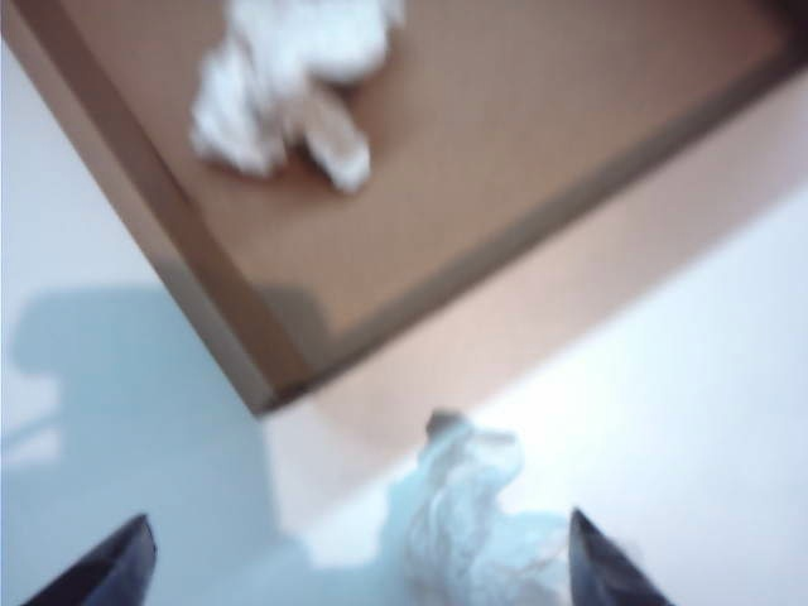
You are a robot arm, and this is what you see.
Could you tell me how far to the left or right the box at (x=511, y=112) is from the fingers? Answer: Probably 3.8 centimeters to the right.
Approach-axis distance from fingertips to the box, please. Answer: The box: 12.0 centimeters.
Give the vertical distance between the gripper's pointing direction and the box in the hand-mounted camera view. Answer: I'd say 4.5 centimeters up.
